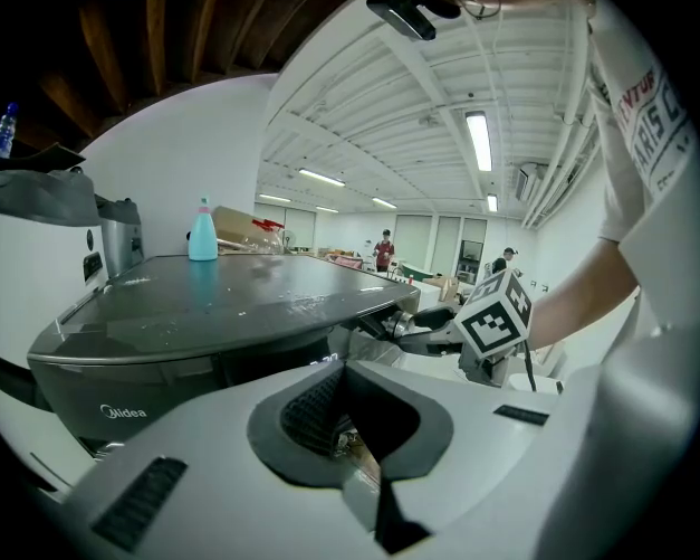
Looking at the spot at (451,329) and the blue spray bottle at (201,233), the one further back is the blue spray bottle at (201,233).
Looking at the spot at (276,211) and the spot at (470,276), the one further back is the spot at (276,211).
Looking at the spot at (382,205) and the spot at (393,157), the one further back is the spot at (382,205).
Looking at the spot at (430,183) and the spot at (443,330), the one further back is the spot at (430,183).
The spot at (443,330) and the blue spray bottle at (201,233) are 59 cm apart.
